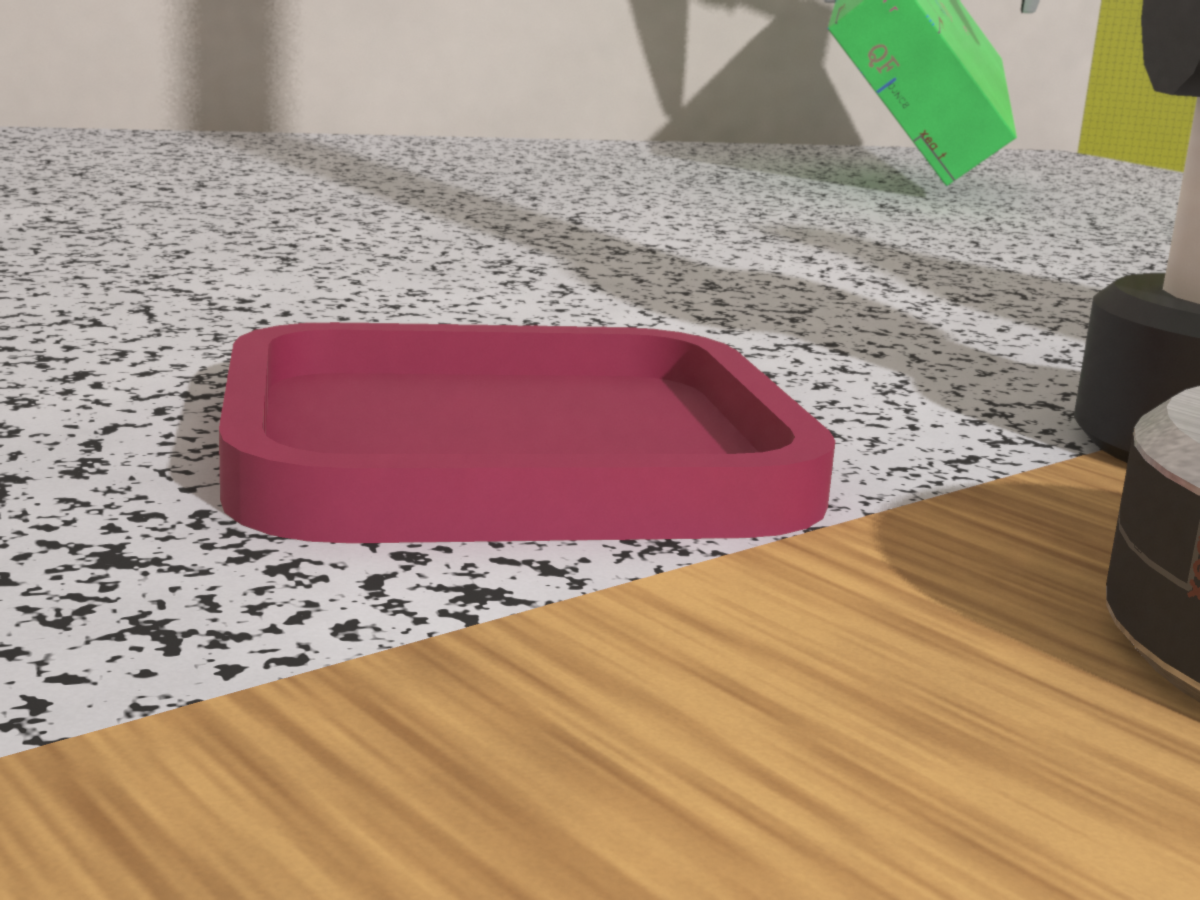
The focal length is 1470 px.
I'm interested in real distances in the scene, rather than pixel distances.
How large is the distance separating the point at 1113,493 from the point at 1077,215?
0.452m

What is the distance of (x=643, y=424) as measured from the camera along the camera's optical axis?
31.2 centimetres

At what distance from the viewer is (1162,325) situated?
30.1 cm

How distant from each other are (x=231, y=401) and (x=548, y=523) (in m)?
0.067

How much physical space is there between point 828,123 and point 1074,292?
49.4 centimetres

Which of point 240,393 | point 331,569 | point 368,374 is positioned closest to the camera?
point 331,569

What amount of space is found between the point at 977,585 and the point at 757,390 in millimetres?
76

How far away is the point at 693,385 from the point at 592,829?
0.618 feet

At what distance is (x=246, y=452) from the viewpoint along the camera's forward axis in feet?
0.804

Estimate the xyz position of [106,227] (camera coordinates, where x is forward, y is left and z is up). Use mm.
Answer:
(515, 173, 78)

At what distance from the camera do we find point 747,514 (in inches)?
10.13

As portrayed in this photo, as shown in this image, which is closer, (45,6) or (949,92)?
(949,92)

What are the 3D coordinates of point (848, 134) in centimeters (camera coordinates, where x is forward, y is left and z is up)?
(98.5, -16.7, 21.2)

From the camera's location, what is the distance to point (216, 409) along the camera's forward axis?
1.029 feet

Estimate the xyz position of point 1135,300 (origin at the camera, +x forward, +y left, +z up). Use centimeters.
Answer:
(31.1, -11.3, 3.2)

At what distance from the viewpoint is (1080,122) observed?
3.453 ft

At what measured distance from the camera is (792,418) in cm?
28.6

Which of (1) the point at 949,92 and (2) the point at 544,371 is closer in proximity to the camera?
(2) the point at 544,371

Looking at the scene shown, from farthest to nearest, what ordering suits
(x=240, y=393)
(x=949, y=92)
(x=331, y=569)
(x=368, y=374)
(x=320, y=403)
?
(x=949, y=92), (x=368, y=374), (x=320, y=403), (x=240, y=393), (x=331, y=569)

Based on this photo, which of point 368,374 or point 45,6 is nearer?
point 368,374

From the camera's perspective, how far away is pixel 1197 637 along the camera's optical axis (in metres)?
0.200

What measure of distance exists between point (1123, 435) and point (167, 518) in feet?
0.640

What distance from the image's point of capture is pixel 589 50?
90.0 cm
